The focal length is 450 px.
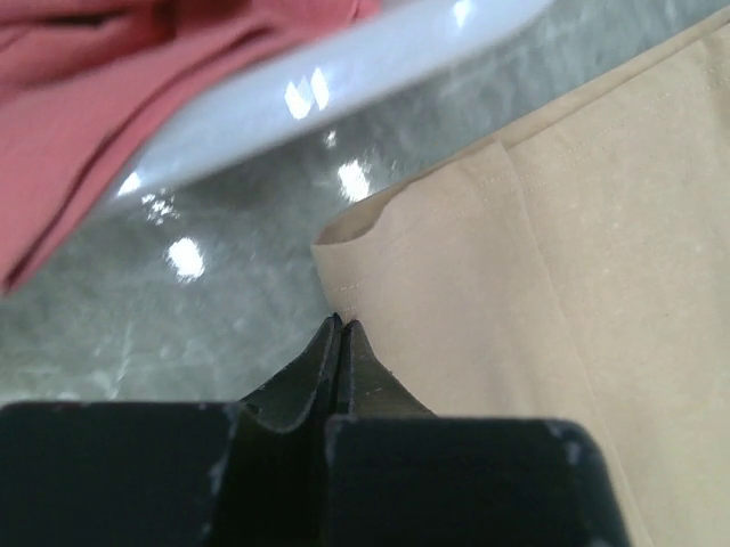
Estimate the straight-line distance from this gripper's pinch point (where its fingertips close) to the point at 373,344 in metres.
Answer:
0.045

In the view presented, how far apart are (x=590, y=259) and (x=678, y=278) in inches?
1.94

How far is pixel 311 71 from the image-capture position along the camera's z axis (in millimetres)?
86

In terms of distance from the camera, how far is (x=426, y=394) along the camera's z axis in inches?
7.86

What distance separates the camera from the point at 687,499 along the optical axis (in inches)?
9.33

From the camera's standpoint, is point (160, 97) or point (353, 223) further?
point (353, 223)

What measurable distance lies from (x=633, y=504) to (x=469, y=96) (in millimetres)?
221

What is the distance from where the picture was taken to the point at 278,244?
191 millimetres

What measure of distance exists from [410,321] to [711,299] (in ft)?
0.511

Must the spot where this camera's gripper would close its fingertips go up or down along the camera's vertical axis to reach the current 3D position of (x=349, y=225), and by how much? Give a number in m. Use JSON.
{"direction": "up", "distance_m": 0.040}

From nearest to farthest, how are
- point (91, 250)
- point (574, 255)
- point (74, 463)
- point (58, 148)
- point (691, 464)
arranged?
point (74, 463), point (58, 148), point (91, 250), point (574, 255), point (691, 464)

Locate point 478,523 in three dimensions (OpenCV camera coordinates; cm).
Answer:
(0.8, 1.6, 2.9)

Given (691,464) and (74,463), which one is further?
(691,464)

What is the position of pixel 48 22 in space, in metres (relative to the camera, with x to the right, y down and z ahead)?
(-0.097, -0.078, 0.136)

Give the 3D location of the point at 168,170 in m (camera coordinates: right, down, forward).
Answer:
(-0.037, -0.020, 0.083)

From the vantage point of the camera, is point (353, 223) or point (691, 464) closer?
point (353, 223)

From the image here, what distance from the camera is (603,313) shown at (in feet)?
0.698

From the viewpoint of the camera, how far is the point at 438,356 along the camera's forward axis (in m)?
0.198

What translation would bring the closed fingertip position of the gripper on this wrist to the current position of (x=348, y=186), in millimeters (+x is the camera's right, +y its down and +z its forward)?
(0, -56, 42)

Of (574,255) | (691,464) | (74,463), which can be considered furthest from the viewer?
(691,464)

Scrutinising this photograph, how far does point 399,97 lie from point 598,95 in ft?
0.299

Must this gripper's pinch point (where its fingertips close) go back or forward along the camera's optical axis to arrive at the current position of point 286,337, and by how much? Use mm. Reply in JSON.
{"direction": "forward", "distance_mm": 47}

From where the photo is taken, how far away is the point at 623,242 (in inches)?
8.22

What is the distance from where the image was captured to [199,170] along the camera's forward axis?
85mm

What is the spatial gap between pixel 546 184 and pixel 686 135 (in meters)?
0.071

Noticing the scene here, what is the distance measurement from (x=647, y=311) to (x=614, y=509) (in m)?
0.222

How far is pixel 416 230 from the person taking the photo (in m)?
0.192
